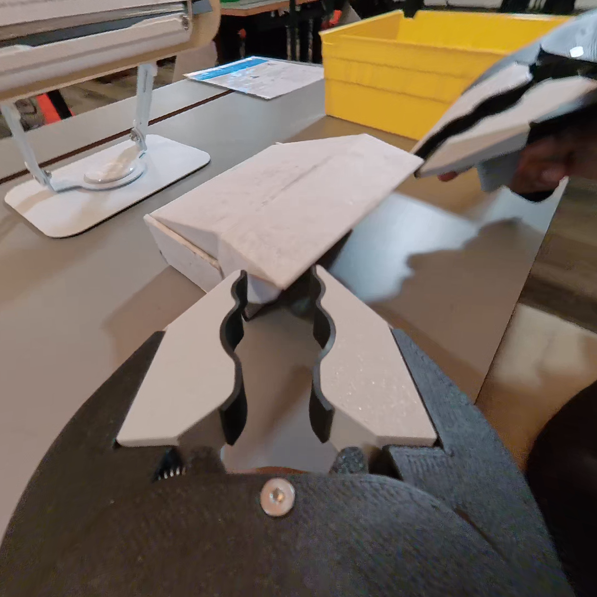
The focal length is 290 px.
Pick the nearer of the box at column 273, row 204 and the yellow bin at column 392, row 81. box
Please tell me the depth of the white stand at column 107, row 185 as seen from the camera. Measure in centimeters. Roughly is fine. 34
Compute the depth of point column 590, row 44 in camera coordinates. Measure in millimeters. 195
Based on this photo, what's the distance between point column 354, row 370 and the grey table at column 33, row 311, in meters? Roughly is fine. 0.28
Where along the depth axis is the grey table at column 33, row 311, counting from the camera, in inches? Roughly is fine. 9
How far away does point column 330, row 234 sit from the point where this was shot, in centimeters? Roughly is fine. 16
